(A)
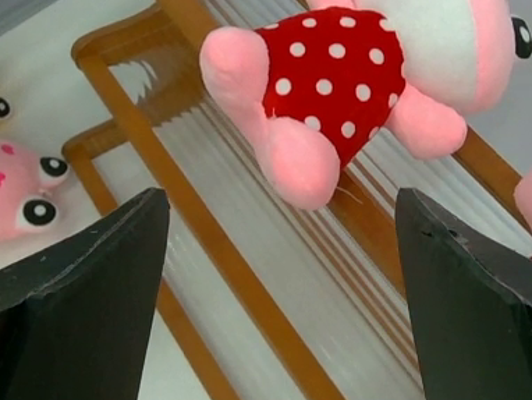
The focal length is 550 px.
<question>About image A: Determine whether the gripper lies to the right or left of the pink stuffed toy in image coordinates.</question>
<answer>left</answer>
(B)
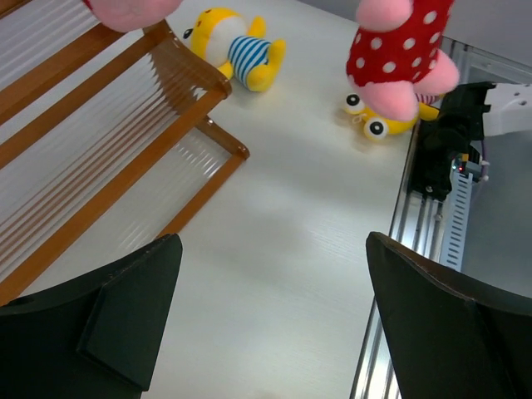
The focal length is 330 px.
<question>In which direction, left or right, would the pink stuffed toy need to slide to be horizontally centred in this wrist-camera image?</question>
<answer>right</answer>
